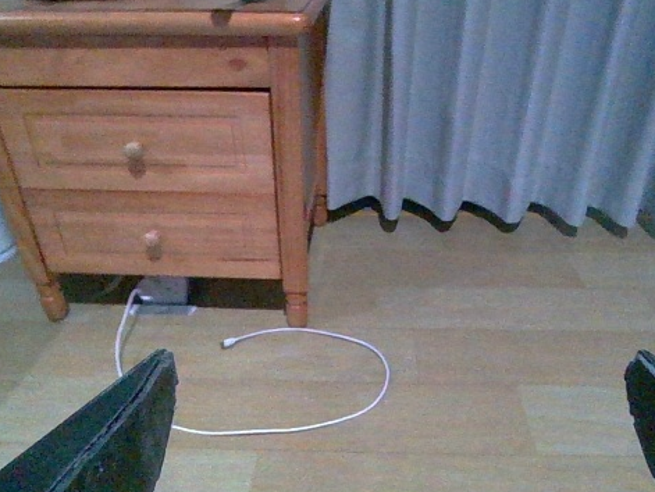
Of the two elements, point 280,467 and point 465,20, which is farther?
point 465,20

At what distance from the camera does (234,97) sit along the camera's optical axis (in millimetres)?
726

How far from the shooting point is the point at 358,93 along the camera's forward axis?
1002mm

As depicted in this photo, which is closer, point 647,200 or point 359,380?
point 359,380

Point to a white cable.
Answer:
(259, 431)

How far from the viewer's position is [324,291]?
102.6 cm

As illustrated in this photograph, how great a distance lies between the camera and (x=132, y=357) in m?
0.888

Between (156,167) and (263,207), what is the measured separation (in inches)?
6.24

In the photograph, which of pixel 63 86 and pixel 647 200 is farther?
pixel 647 200

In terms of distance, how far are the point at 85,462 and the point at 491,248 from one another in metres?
1.116

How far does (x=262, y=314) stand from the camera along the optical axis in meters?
0.969

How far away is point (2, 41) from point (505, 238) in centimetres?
93.5

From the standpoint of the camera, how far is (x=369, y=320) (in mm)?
955

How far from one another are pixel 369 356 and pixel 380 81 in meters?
0.485

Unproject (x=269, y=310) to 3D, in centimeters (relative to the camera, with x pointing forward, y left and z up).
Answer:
(97.9, 10.2, -11.4)

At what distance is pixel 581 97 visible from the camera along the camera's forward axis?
3.131 ft

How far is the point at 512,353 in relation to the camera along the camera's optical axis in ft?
2.874

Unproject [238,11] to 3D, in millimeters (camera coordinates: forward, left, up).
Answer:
(660, 105, 278)
